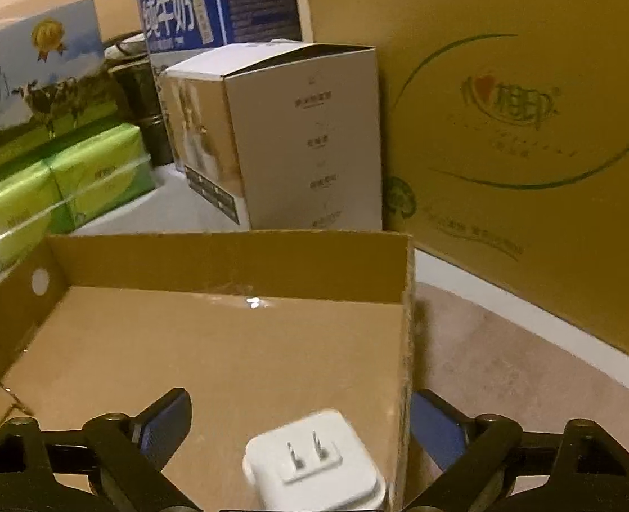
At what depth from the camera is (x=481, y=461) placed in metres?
0.070

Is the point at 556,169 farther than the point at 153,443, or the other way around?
the point at 556,169

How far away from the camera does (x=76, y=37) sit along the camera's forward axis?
17.40 inches

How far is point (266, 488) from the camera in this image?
0.179 meters

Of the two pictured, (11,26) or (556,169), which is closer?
(556,169)

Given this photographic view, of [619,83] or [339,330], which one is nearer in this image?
[619,83]

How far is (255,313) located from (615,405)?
0.910 feet

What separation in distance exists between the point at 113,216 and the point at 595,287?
536 mm

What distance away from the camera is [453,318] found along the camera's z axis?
0.997ft

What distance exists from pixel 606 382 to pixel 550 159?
0.520 ft

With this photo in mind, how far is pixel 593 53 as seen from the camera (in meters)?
0.185

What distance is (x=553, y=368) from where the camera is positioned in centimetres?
25.2

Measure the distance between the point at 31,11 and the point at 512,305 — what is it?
1.786m

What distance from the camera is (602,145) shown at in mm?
209

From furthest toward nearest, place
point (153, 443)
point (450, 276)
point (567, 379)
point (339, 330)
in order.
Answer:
point (450, 276)
point (339, 330)
point (567, 379)
point (153, 443)

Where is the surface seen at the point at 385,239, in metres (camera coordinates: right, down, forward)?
(0.049, -0.012, 0.287)

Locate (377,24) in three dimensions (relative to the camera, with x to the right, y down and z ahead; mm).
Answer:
(50, -184, 294)

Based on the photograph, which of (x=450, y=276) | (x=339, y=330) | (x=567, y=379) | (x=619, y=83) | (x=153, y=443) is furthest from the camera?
(x=450, y=276)

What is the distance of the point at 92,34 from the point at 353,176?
1.384 feet

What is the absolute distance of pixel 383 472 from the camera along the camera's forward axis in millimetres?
208

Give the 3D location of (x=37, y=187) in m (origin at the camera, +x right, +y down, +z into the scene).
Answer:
(-0.341, -0.093, 0.437)

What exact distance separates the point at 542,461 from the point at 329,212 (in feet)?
0.928

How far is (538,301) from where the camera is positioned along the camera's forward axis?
29.9 cm
